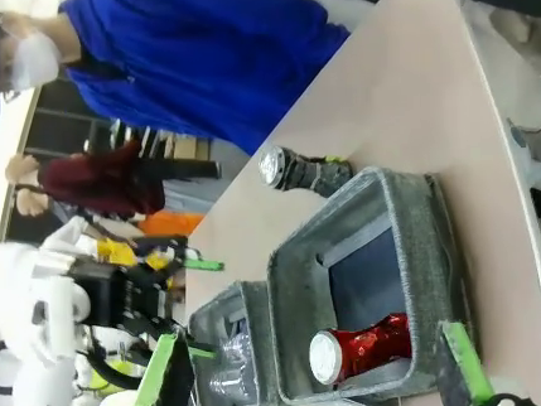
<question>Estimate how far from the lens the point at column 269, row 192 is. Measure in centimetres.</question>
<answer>93.4 centimetres</answer>
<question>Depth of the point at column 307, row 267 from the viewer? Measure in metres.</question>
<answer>0.679 metres</answer>
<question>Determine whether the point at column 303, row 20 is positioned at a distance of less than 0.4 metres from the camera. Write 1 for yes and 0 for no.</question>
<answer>0</answer>
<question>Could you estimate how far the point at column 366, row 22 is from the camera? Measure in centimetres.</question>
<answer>66.6 centimetres</answer>
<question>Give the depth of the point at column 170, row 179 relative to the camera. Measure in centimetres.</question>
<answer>259.3 centimetres</answer>
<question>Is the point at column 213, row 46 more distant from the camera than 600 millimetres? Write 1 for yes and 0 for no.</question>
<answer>1</answer>
